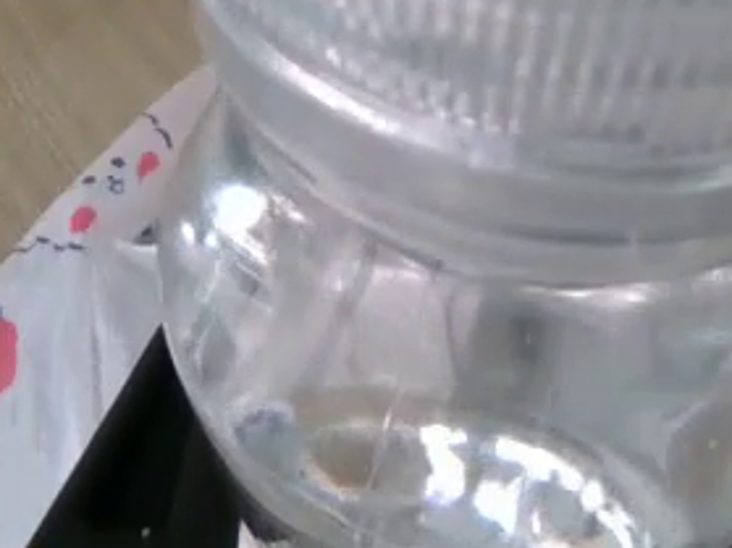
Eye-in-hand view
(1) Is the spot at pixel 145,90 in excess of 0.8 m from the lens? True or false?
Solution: False.
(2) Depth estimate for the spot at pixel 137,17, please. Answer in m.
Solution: About 0.401 m from the camera.
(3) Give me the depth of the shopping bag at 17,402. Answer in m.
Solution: Approximately 0.228 m.
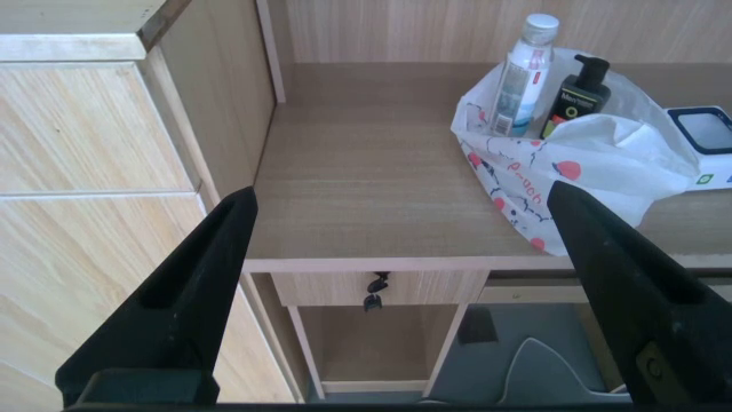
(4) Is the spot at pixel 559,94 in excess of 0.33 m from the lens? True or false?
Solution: True.
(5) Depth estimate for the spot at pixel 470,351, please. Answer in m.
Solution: About 1.041 m from the camera.
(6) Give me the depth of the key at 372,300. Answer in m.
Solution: Approximately 0.482 m.
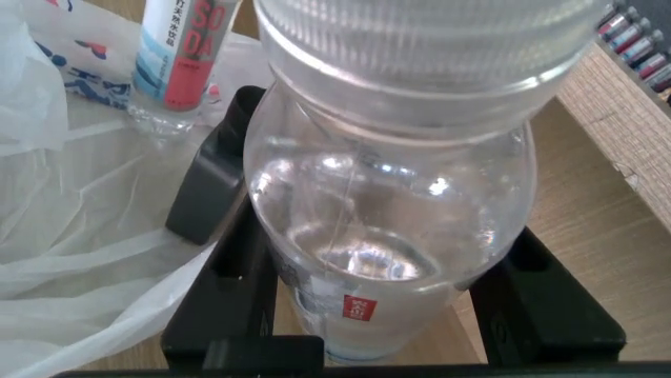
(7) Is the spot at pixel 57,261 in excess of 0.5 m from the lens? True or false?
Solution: False.
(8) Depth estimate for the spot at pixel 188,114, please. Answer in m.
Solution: About 0.310 m from the camera.
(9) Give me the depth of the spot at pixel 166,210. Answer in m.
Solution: Approximately 0.285 m.
